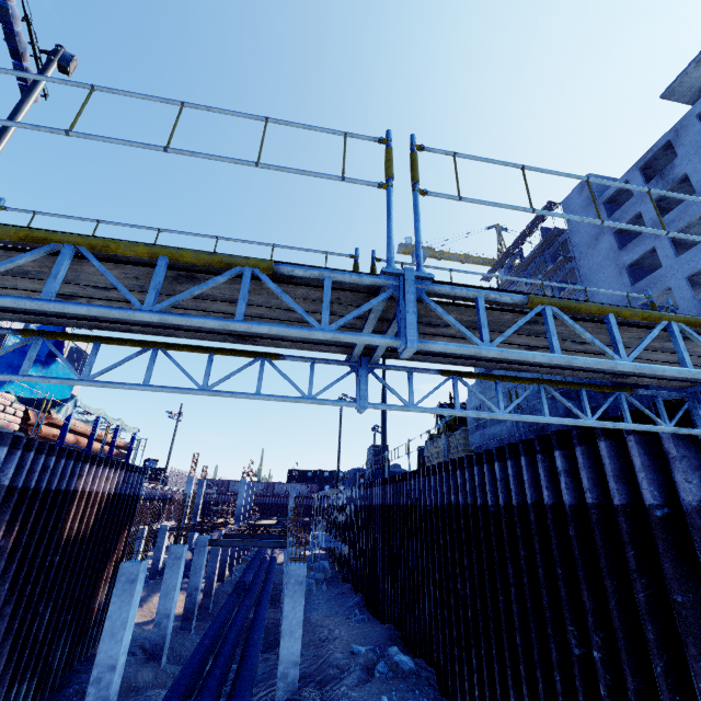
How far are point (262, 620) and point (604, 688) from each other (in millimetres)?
14540

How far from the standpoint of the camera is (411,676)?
390 inches

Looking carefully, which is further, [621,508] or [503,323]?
[621,508]

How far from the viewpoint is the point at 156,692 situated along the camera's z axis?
11.9 metres

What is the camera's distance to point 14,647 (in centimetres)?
980

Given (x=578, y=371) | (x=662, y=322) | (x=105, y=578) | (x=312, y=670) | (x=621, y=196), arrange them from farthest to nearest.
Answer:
(x=621, y=196), (x=105, y=578), (x=312, y=670), (x=578, y=371), (x=662, y=322)

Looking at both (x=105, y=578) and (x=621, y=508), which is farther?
(x=105, y=578)

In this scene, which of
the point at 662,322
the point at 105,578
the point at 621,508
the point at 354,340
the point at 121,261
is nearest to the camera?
the point at 354,340

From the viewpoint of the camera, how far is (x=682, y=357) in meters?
2.43

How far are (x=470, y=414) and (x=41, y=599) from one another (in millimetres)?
14576

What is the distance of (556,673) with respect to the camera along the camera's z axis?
579 cm

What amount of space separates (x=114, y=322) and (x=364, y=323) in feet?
7.29

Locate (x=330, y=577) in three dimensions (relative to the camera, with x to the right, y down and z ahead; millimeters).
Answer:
(-1597, 17913, 27625)

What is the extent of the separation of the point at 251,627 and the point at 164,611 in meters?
3.54

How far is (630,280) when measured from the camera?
31.7 meters

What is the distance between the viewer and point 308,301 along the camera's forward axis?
2.67m

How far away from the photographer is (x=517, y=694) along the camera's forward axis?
6738 mm

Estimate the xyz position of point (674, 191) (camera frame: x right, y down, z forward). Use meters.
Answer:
(27.66, -13.62, 29.95)

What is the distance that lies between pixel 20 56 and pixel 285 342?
1556 centimetres

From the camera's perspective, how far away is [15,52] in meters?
11.0

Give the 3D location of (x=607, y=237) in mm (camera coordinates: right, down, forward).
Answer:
(25328, -11179, 34562)

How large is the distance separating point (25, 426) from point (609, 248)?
4425cm

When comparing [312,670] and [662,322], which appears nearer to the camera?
[662,322]
